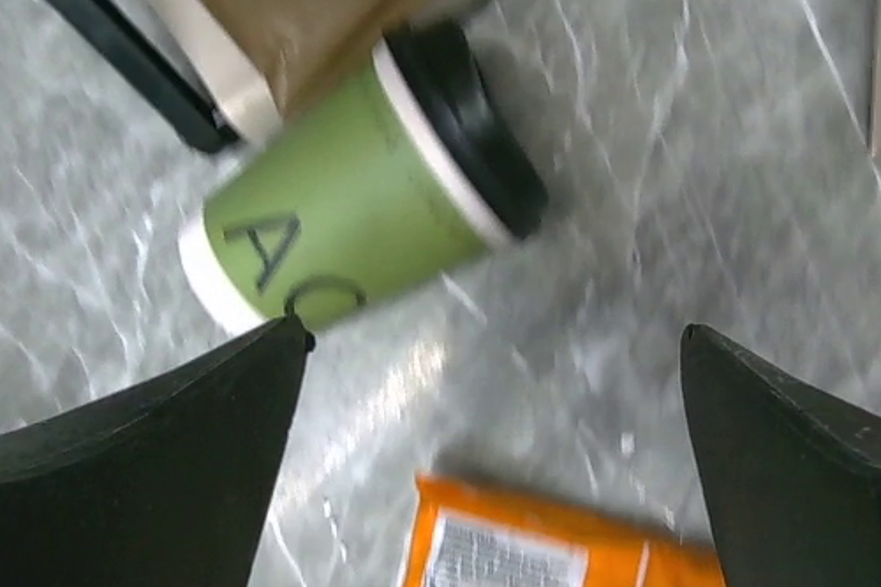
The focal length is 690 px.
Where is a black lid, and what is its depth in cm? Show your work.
Pixel: (436, 60)
Endpoints: (420, 29), (528, 233)
Span in the image = √((528 − 420)² + (233 − 29)²) = 231 px
Physical span ≈ 7.5 cm
Distance from the camera = focal length × physical span ÷ span in the image = 690 × 7.5 ÷ 231 = 22.4 cm
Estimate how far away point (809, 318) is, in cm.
28.7
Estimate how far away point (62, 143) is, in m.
0.30
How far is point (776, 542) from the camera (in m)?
0.10
